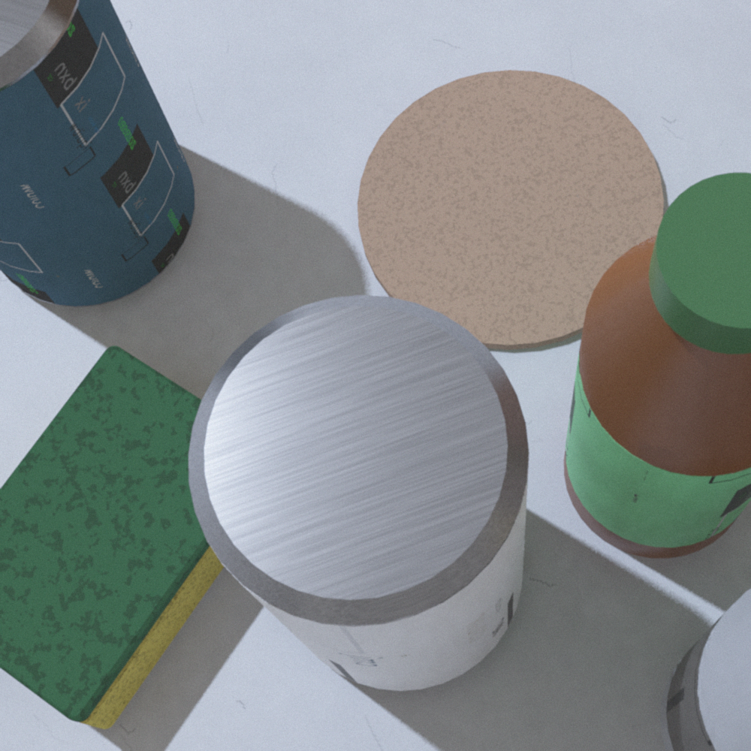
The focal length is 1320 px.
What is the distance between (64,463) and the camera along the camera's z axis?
1.161 feet

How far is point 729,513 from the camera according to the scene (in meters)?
0.323

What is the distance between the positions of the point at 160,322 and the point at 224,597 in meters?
0.086

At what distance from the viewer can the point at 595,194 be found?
1.290ft

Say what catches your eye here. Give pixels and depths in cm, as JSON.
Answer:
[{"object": "sponge", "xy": [102, 542], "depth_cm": 34.5}, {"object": "can", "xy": [369, 487], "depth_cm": 24.8}]

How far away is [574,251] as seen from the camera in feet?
1.272

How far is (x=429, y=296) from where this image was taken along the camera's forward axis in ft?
1.271

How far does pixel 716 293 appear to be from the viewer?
0.229m

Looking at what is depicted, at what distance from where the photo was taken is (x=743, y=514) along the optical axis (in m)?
0.362

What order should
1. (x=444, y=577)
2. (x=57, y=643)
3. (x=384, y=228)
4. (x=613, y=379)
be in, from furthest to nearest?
(x=384, y=228), (x=57, y=643), (x=613, y=379), (x=444, y=577)

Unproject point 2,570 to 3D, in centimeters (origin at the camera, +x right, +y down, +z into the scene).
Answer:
(-9.8, 5.1, 34.6)

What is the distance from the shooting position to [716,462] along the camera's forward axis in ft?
0.881

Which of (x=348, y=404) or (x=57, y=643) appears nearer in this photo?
(x=348, y=404)

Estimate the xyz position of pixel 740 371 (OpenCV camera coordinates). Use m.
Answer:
(0.068, -0.001, 0.246)

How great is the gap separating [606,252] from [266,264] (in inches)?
4.00

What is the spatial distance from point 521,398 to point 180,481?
0.329ft

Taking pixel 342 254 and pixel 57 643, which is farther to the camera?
pixel 342 254

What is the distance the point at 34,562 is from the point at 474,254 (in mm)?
152
